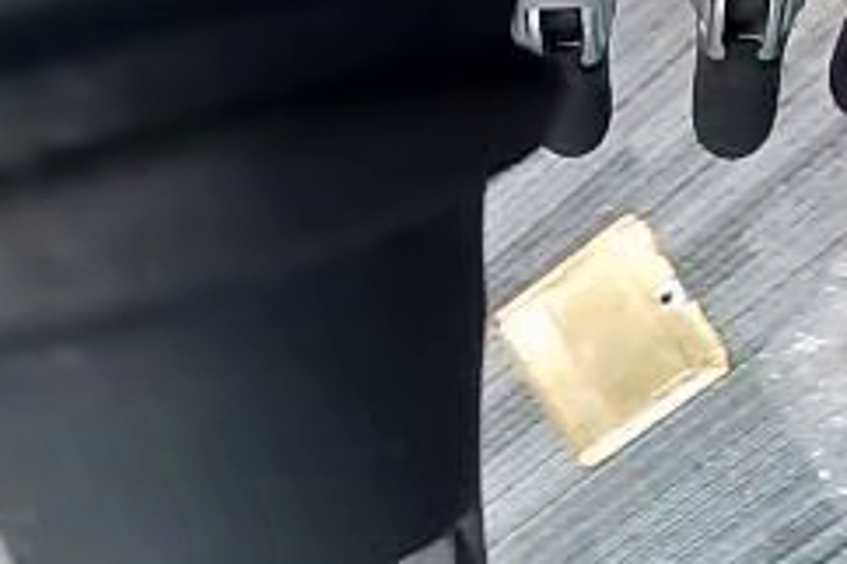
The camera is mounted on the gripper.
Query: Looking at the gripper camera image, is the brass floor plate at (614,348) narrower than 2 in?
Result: No.
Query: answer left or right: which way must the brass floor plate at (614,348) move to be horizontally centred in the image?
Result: left
